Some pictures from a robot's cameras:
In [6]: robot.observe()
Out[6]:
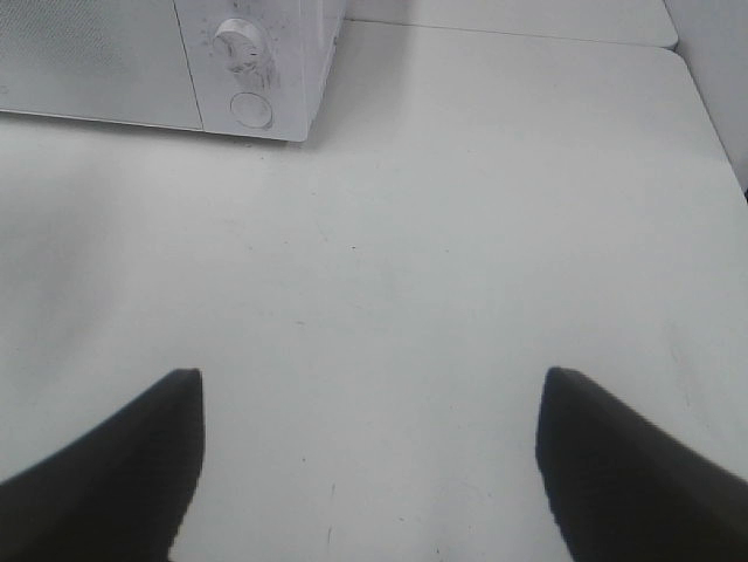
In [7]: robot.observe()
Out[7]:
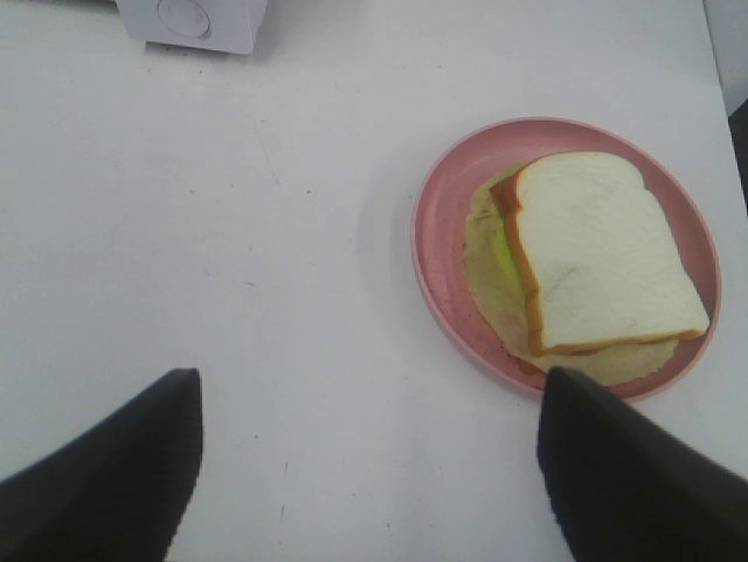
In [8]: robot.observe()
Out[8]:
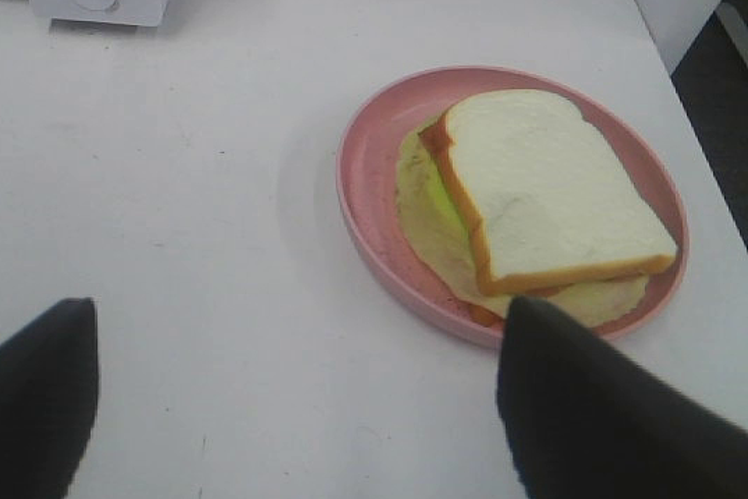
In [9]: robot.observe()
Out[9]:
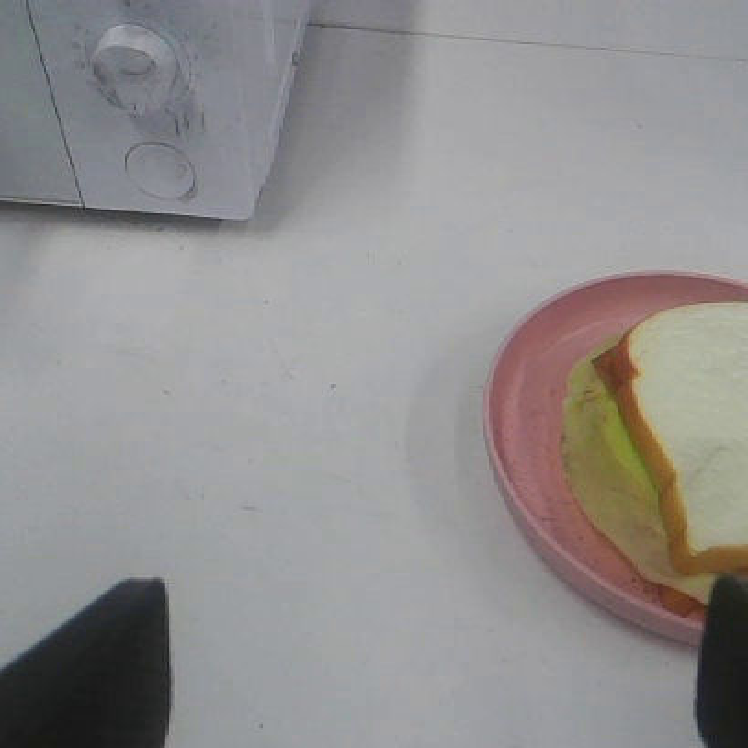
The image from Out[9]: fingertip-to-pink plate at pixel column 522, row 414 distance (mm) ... 325
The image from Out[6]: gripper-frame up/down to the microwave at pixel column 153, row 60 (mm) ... up: 52
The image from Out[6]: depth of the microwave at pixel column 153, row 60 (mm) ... 471
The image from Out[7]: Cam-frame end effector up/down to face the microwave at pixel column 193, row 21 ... up
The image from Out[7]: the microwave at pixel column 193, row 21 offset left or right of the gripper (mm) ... left: 121
